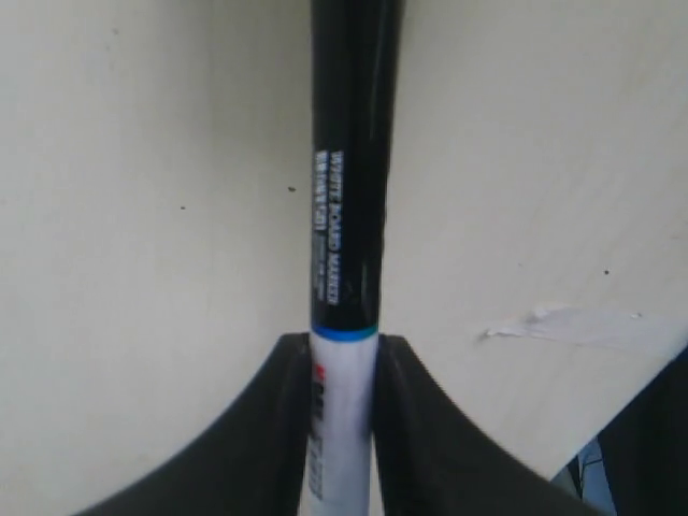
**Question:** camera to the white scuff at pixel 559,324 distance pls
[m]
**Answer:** 0.196 metres.

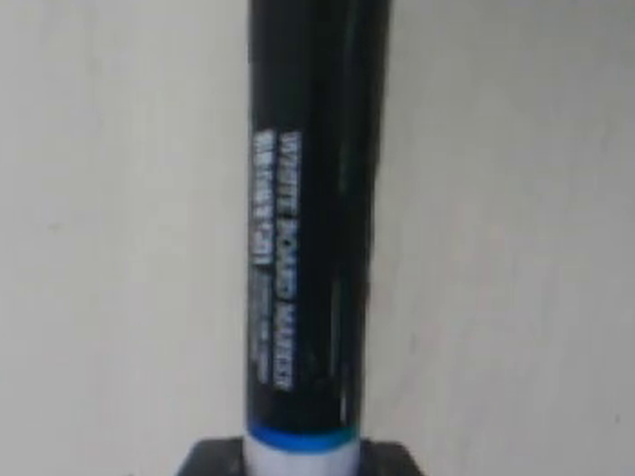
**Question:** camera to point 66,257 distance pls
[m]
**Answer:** 0.142 metres.

